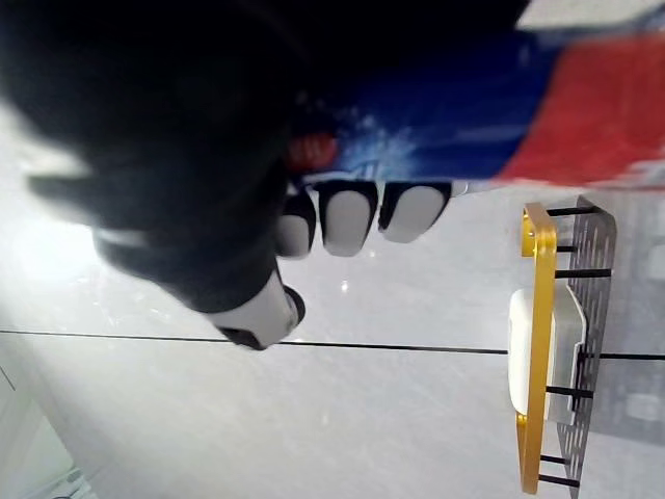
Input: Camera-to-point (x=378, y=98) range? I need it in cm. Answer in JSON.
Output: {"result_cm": 6.9}
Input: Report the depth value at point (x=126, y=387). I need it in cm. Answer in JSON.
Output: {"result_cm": 79.4}
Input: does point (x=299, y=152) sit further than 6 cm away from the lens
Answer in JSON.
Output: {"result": true}
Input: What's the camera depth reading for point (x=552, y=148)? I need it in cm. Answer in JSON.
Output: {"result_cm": 7.3}
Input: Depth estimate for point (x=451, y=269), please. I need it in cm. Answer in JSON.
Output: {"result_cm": 37.5}
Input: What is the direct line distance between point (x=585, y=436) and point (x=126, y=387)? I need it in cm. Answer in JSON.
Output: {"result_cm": 92.8}
